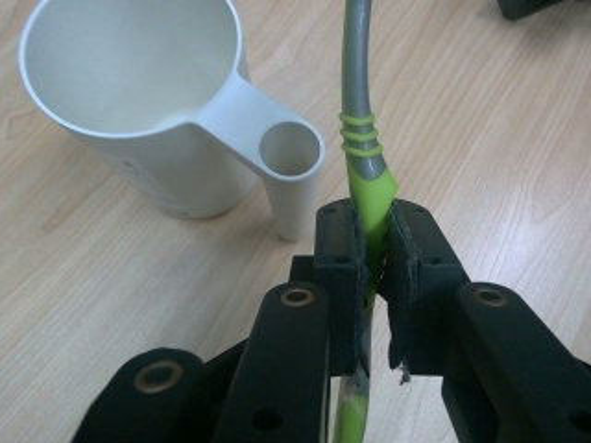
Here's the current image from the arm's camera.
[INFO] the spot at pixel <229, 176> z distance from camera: 7 inches
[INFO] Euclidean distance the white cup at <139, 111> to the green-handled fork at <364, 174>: 6 inches
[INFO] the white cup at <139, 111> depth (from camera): 8 inches
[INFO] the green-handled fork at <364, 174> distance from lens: 4 inches
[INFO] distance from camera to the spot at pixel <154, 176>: 6 inches
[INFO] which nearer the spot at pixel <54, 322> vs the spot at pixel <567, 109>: the spot at pixel <54, 322>
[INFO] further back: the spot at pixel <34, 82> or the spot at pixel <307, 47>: the spot at pixel <307, 47>
